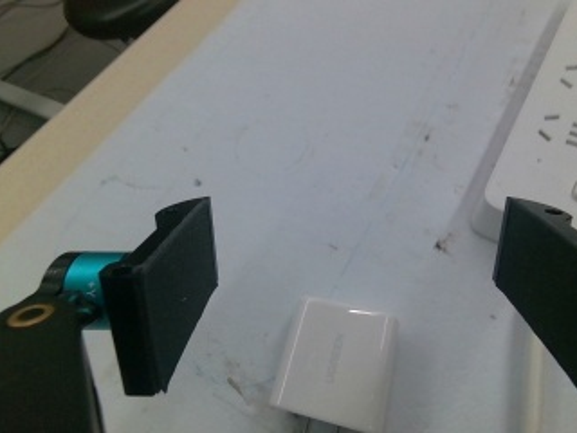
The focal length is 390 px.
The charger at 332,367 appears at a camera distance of 16.2 cm.
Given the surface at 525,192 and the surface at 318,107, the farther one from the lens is the surface at 318,107.
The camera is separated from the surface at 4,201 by 29.4 cm.
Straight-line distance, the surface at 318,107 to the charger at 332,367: 18.0 cm.
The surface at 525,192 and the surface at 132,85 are 30.1 cm apart.
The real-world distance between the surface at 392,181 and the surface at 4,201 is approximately 27.1 cm.
